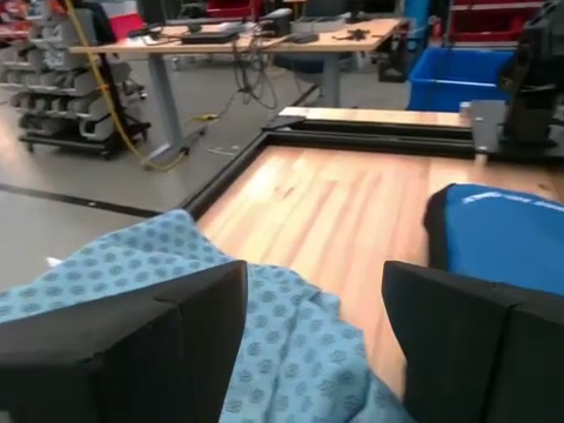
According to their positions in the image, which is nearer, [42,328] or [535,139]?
[42,328]

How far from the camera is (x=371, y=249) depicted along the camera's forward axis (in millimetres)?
382

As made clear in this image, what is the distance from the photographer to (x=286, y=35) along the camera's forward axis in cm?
184.4

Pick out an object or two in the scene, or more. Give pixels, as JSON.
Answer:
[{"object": "cloth", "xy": [166, 255]}]

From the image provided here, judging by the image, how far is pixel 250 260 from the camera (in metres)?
0.388

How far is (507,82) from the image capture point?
0.478 m

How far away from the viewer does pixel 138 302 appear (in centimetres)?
6.2

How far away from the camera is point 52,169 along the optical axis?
273.2 centimetres

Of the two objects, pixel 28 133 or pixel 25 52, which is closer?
pixel 25 52

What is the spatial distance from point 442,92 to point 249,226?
1.453 meters

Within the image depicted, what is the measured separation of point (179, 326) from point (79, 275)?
270 mm

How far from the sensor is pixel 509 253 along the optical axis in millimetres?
258

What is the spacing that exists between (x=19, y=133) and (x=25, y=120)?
0.484 metres

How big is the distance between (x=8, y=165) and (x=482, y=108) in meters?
3.296

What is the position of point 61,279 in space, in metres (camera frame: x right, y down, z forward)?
(-0.165, 0.051, 0.283)

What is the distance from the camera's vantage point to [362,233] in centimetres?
40.6

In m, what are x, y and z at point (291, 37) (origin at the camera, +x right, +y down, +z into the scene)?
(0.047, -0.824, 1.797)

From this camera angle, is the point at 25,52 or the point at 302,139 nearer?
the point at 302,139
